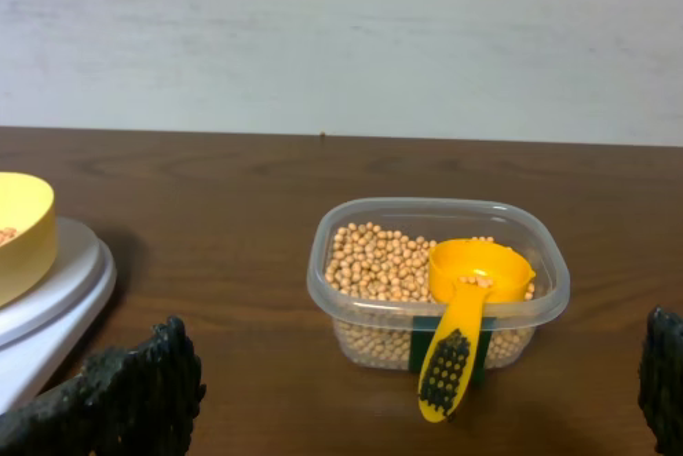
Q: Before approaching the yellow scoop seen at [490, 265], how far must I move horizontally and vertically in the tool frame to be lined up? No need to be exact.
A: In gripper coordinates, pointing the fingers straight at the yellow scoop seen at [490, 265] calls for a shift of 5 cm to the right and 9 cm down.
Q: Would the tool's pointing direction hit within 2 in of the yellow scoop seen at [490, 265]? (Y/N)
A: N
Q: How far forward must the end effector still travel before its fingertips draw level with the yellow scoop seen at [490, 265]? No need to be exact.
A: 19 cm more.
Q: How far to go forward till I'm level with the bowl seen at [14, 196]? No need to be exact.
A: About 21 cm.
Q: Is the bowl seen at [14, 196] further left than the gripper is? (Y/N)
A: Y
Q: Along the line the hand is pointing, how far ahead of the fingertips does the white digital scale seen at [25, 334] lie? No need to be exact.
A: Something like 14 cm.
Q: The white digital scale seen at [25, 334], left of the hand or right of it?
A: My answer: left.
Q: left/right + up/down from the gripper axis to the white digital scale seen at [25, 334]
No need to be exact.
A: It's 23 cm to the left and 11 cm down in the gripper's frame.
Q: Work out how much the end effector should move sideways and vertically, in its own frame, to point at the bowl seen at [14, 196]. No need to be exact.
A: The in-plane displacement from the gripper axis to the bowl seen at [14, 196] amounts to 28 cm to the left and 5 cm down.
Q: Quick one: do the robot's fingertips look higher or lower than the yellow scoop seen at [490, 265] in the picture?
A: In the picture, the robot's fingertips appear lower than the yellow scoop seen at [490, 265].
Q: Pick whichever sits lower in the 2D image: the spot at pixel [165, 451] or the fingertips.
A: The spot at pixel [165, 451] is lower in the 2D image.
